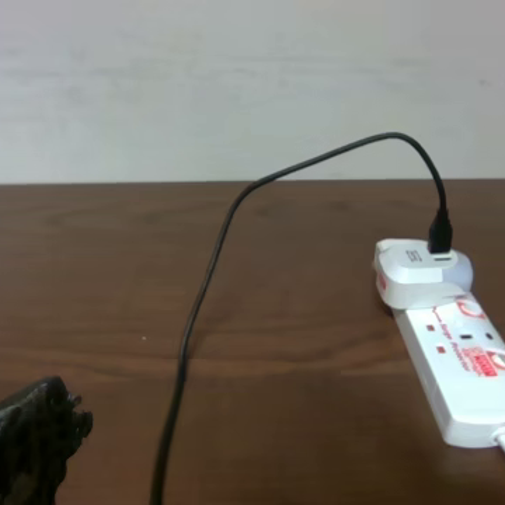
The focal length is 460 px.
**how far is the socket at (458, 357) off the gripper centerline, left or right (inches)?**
right by 4.3 inches

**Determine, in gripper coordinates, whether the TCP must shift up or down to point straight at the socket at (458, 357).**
down

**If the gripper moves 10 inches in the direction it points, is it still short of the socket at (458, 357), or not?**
nope

